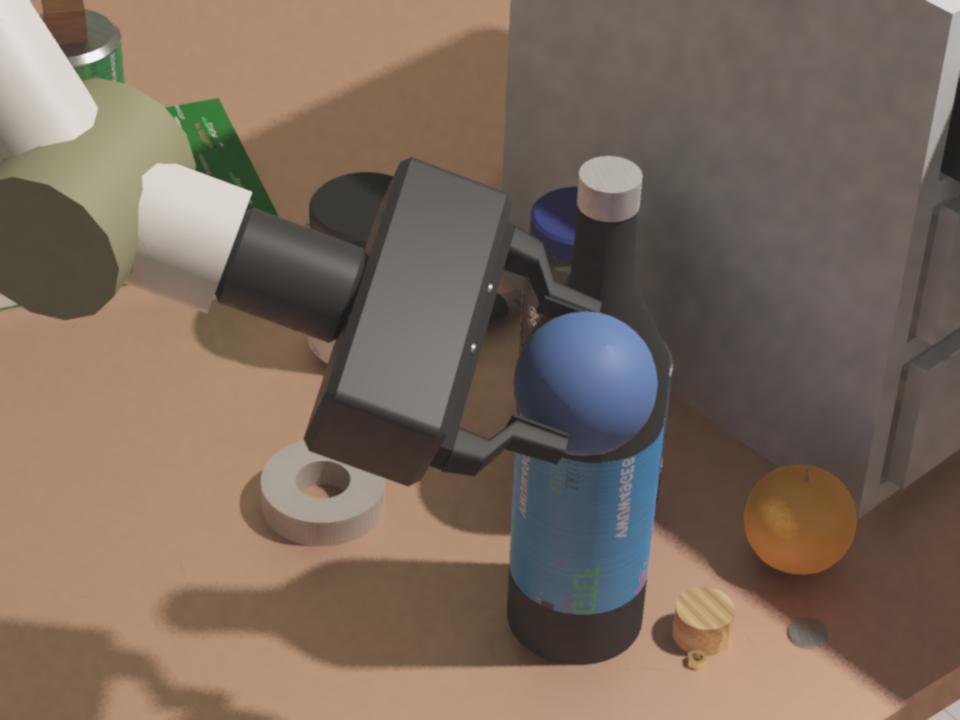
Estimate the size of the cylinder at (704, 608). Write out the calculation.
Actual span: about 3.6 cm
Opposite edges: (699, 649), (708, 587)
Span in pixels = sqrt((708 - 699)^2 + (649 - 587)^2) = 63 px
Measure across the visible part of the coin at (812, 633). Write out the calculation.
Actual span: about 2.2 cm
Opposite edges: (788, 633), (828, 633)
Span in pixels = 828 - 788 = 40 px
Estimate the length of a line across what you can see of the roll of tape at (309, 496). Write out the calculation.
Actual span: about 7.3 cm
Opposite edges: (262, 474), (374, 526)
Span in pixels = sqrt((374 - 262)^2 + (526 - 474)^2) = 123 px
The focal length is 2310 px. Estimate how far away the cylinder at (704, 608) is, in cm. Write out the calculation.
Distance = focal length * actual span / span in pixels = 2310 * 3.6 / 63 = 132.0 cm
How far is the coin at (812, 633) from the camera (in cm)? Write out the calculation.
Distance = focal length * actual span / span in pixels = 2310 * 2.2 / 40 = 127.0 cm
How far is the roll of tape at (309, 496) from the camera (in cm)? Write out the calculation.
Distance = focal length * actual span / span in pixels = 2310 * 7.3 / 123 = 137.1 cm
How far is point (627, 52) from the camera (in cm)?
132.9
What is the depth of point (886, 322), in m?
1.26
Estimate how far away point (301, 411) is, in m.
1.41
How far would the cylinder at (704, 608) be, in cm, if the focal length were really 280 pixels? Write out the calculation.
Distance = focal length * actual span / span in pixels = 280 * 3.6 / 63 = 16.0 cm
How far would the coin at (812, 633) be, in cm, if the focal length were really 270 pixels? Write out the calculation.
Distance = focal length * actual span / span in pixels = 270 * 2.2 / 40 = 14.8 cm
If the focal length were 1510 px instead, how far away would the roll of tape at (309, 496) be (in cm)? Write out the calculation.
Distance = focal length * actual span / span in pixels = 1510 * 7.3 / 123 = 89.6 cm
